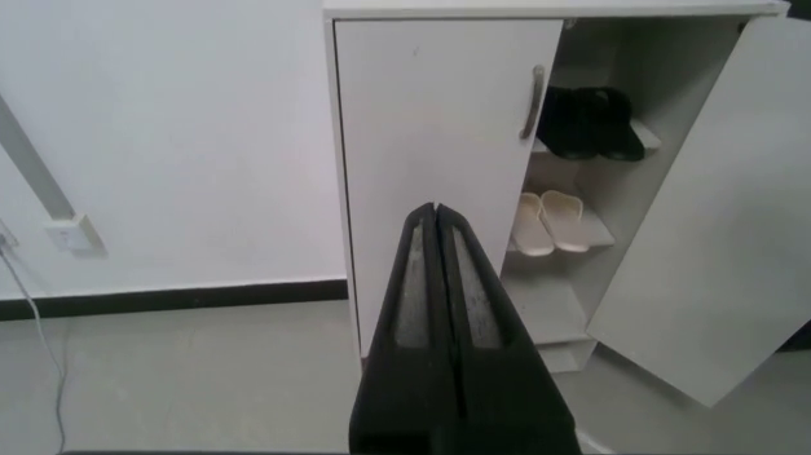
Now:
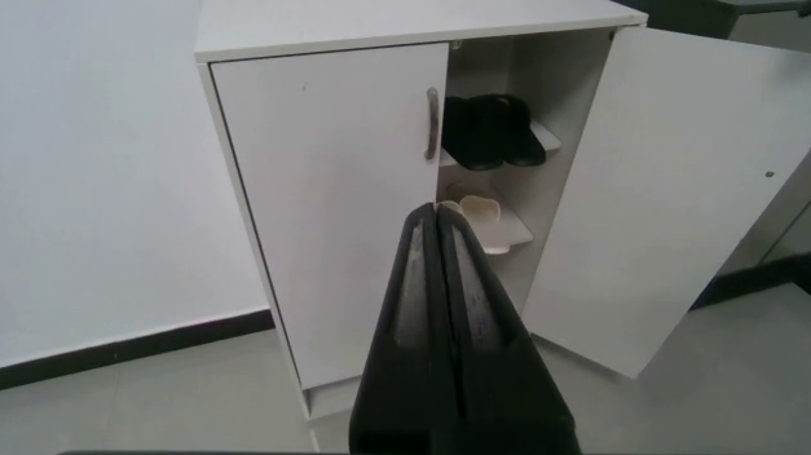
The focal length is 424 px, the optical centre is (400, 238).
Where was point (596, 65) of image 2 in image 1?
[717, 59]
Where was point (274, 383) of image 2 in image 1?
[334, 350]
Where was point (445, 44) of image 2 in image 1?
[560, 21]
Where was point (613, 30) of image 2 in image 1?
[745, 20]
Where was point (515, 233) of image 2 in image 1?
[595, 234]
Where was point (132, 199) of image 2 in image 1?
[233, 157]
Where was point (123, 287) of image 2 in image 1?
[212, 239]
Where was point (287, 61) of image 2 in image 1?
[405, 25]
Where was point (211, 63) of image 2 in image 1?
[336, 21]
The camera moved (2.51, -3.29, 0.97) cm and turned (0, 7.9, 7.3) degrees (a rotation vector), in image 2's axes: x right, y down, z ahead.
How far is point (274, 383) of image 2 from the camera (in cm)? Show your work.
In image 1: (334, 350)
Lens distortion: small
Without the rotation = (334, 350) rotated by (0, -7.9, -7.3) degrees = (288, 365)
Parallax in y = 365 − 383 = -18 px
Pixels from centre = 365 − 238 = 127 px
Depth = (focal length × move down − pixels from centre × move ahead) / parallax = (424 × (-3.29) − 127 × 0.97) / (-18) = (-1394.96 − 123.19) / (-18) = -1518.15 / (-18) = 84.3 cm
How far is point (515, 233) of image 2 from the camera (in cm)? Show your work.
In image 1: (595, 234)
Lens distortion: small
Without the rotation = (595, 234) rotated by (0, -7.9, -7.3) degrees = (526, 214)
Parallax in y = 214 − 233 = -19 px
Pixels from centre = 214 − 238 = -24 px
Depth = (focal length × move down − pixels from centre × move ahead) / parallax = (424 × (-3.29) − (-24) × 0.97) / (-19) = (-1394.96 − (-23.28)) / (-19) = -1371.68 / (-19) = 72.2 cm
